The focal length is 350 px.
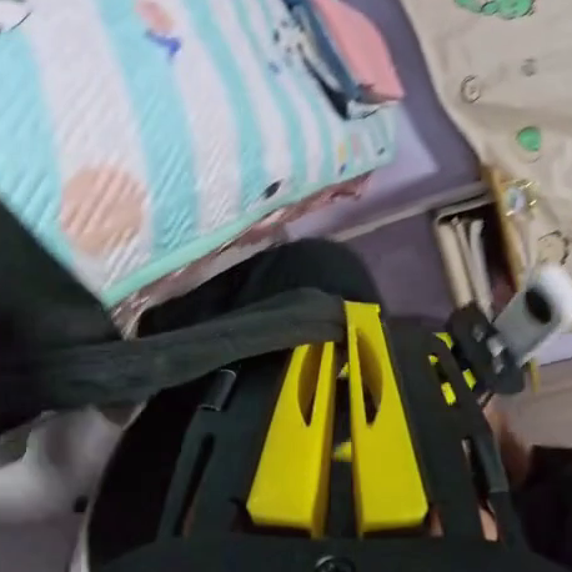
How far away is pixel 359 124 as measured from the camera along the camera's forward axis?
109.5cm

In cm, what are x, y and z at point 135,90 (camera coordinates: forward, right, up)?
(34.6, -17.4, 21.5)

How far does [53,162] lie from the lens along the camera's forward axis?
259 mm

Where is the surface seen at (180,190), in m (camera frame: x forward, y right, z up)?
(0.396, -0.124, 0.110)

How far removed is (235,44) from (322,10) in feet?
1.387

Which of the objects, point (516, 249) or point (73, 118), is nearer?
point (73, 118)

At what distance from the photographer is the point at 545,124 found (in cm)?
104.1

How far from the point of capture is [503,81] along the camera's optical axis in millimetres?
1030

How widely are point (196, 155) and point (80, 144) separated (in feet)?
0.516

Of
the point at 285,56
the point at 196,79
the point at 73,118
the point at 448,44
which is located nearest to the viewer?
the point at 73,118

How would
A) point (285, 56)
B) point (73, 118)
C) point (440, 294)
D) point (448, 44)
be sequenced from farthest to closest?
point (440, 294)
point (448, 44)
point (285, 56)
point (73, 118)

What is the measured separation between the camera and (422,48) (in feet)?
3.601

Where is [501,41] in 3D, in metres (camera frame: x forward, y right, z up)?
(0.960, 0.753, 0.930)

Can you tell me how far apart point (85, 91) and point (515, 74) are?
1.393 metres

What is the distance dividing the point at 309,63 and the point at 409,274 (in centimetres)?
89.5

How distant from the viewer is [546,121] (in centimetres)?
103.0

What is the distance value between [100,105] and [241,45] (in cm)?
40.5

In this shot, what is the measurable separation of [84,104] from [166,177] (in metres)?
0.121

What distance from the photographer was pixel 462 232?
1.005 m

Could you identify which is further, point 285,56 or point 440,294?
point 440,294

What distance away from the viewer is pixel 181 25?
44.2 centimetres

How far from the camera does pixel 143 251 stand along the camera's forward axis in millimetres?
368
